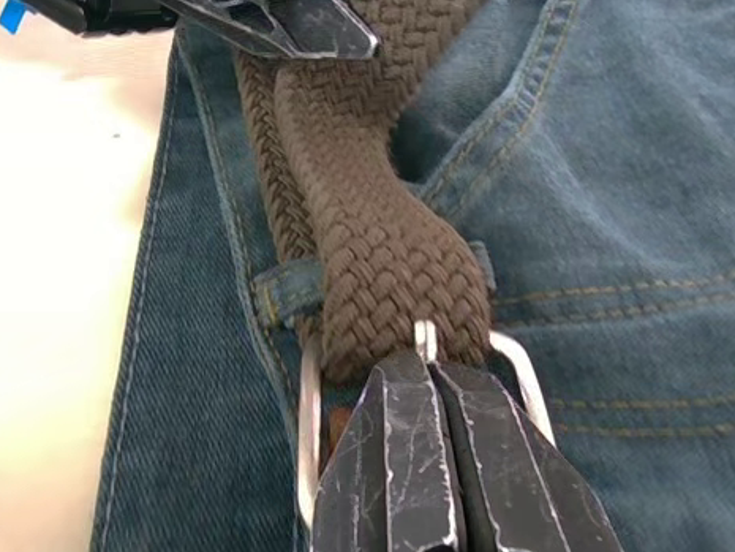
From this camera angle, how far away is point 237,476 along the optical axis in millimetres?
117

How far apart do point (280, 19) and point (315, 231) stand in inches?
2.17

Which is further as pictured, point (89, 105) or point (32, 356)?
point (89, 105)

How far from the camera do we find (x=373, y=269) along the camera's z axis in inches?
4.27

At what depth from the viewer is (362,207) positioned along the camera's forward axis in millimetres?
124

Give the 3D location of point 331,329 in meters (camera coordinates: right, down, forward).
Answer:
(-0.006, 0.009, 0.103)

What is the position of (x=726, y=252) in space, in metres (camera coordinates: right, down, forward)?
(0.089, -0.006, 0.148)

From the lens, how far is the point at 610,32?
0.658 feet

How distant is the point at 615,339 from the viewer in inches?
5.16

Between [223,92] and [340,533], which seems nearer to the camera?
[340,533]

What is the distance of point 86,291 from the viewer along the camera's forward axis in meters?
0.159

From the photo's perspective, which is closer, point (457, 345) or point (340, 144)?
point (457, 345)

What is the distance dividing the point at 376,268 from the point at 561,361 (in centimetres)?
4.8

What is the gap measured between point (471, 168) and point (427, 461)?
0.361ft

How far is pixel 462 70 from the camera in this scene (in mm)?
189

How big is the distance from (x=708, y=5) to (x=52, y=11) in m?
0.203

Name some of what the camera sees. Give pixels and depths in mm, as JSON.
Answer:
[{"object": "buckle", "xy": [312, 416], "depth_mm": 102}]

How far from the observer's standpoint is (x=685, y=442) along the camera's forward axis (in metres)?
0.116
